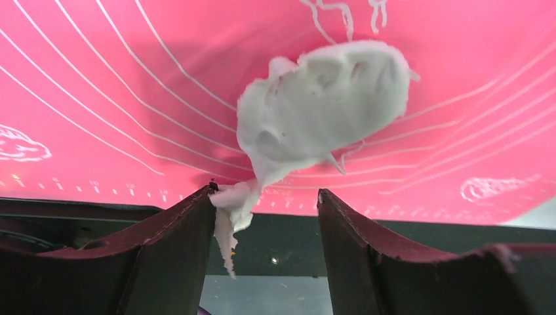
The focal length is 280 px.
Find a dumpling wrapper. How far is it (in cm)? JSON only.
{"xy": [321, 105], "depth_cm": 11.3}
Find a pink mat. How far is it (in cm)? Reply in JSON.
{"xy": [98, 79], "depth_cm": 10.7}
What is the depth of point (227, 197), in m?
0.14
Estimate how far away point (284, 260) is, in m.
0.26
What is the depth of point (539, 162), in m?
0.17
